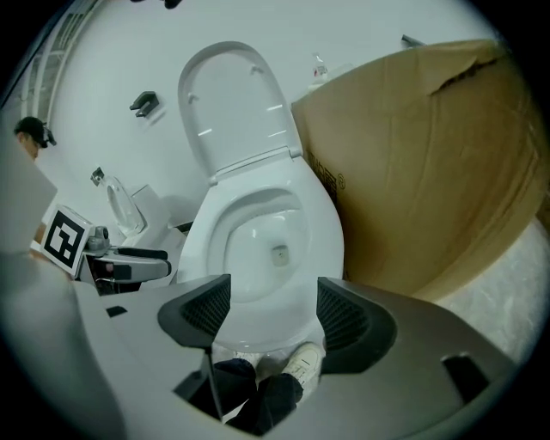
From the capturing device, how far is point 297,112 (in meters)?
0.403

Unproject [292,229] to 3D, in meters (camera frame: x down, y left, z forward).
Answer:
(0.051, -0.074, 0.479)

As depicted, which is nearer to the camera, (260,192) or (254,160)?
(260,192)

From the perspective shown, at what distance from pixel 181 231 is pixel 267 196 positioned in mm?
1226

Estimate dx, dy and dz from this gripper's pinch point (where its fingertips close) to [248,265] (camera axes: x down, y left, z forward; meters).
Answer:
(0.122, 0.079, 0.338)

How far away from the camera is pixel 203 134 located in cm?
41.7

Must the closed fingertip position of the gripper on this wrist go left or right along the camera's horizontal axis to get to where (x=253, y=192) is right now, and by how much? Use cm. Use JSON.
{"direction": "left", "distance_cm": 5.2}

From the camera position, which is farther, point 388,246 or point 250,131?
point 250,131

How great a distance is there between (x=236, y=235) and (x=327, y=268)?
1.230 ft

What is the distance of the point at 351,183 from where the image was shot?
19.9 cm

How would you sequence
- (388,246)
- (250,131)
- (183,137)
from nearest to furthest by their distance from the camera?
(388,246), (250,131), (183,137)

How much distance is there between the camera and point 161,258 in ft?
0.635

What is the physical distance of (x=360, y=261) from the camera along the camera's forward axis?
224mm

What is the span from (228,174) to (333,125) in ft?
1.271

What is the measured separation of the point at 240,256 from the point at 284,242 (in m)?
0.179

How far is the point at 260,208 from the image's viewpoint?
47.4 centimetres

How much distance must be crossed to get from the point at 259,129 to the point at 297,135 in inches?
5.58

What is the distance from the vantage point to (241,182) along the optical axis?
43.0 centimetres

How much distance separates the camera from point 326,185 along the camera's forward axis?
34.6 cm

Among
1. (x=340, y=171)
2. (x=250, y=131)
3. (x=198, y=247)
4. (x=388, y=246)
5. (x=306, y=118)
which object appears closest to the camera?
(x=388, y=246)

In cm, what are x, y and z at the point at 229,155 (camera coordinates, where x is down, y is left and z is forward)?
(-23.6, 17.1, 46.7)

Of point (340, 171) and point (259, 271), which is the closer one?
point (340, 171)

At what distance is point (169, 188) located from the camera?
2.873ft

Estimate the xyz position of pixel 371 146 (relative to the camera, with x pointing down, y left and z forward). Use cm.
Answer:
(-8.4, -11.9, 12.3)

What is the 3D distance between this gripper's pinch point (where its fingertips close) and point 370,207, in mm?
170

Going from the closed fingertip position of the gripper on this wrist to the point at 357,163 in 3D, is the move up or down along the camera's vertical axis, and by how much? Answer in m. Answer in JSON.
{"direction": "up", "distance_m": 0.132}

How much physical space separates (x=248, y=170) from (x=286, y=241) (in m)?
0.306
